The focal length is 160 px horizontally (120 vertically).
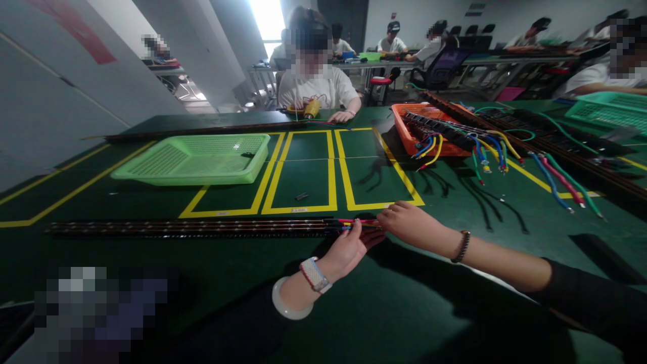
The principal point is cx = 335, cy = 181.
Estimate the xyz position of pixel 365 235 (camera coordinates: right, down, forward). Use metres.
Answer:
(0.064, 0.150, 0.334)

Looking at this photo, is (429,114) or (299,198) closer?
(299,198)

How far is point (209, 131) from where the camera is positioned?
726 mm

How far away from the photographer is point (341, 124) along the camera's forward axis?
2.513ft

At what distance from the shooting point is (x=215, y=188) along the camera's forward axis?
46.6 cm

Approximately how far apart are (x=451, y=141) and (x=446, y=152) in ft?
0.56

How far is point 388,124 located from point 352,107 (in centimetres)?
22.6

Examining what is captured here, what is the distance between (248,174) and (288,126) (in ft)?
1.43

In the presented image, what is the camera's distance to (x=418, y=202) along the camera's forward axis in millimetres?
414

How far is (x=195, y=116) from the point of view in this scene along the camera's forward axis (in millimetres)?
868

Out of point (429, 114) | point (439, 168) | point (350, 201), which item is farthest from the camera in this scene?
point (429, 114)

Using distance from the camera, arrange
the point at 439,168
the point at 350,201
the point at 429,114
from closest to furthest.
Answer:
the point at 350,201 < the point at 439,168 < the point at 429,114

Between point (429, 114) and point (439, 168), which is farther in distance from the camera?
point (429, 114)

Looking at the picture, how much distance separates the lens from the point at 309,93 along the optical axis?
95.4 cm

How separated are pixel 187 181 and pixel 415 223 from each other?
0.61 m

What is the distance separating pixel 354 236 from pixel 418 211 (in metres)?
0.13

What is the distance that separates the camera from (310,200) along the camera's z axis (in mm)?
427

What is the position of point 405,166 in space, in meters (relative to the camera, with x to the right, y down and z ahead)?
(0.234, -0.067, 0.526)

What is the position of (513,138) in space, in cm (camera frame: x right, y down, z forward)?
(46.6, -15.1, 41.3)

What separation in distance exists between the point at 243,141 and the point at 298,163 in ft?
0.74

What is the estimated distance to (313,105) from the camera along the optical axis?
0.81 meters

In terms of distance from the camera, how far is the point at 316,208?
16.02 inches
